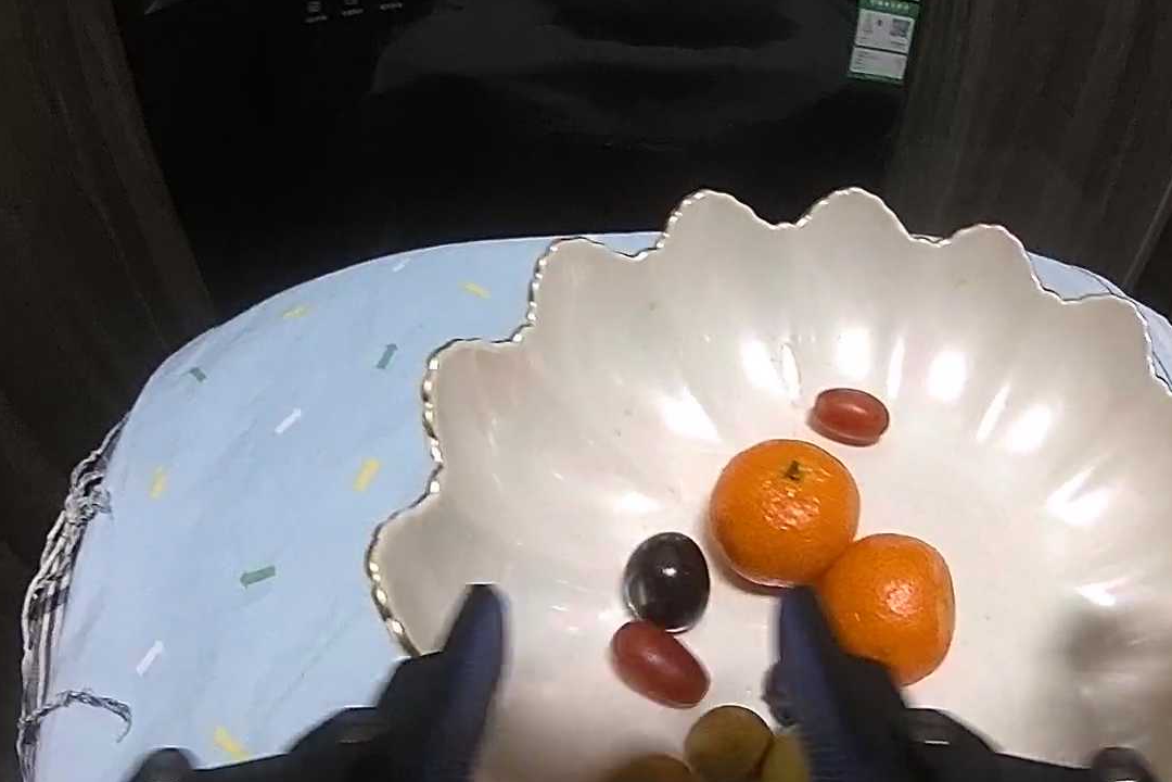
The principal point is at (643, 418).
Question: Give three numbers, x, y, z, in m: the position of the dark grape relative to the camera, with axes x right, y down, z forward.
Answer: (0.008, 0.041, 0.183)

